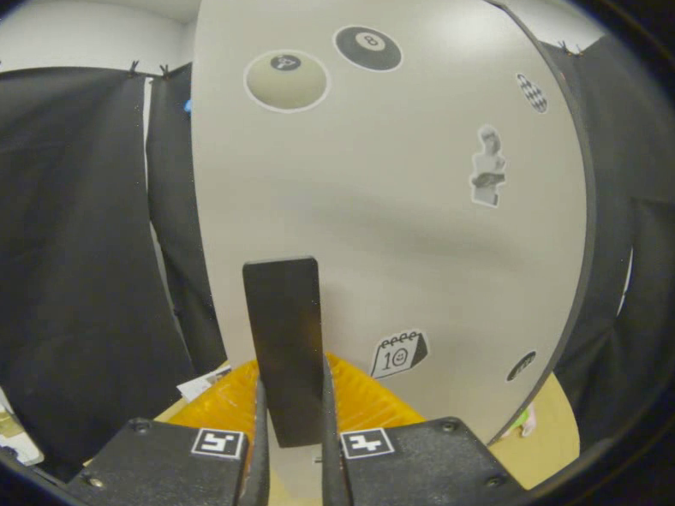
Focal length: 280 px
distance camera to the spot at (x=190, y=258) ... 0.99 m.
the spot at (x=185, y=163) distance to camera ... 0.89 m.
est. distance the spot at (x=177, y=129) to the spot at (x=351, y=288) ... 1.12 m.
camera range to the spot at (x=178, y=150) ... 0.88 m.
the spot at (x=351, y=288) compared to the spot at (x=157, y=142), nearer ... The spot at (x=351, y=288).
